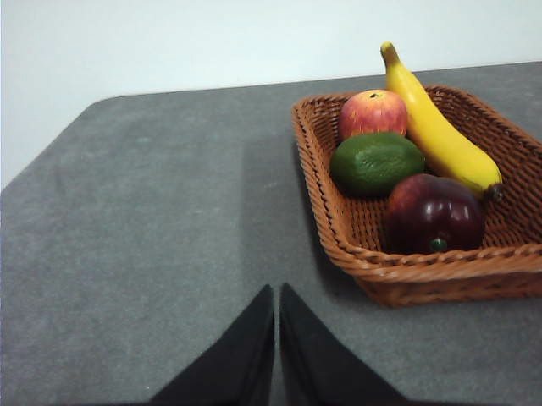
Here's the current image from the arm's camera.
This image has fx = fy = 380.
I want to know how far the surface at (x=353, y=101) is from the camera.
Approx. 387 mm.
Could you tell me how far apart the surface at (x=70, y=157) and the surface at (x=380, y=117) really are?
Approx. 381 mm.
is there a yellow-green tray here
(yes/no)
No.
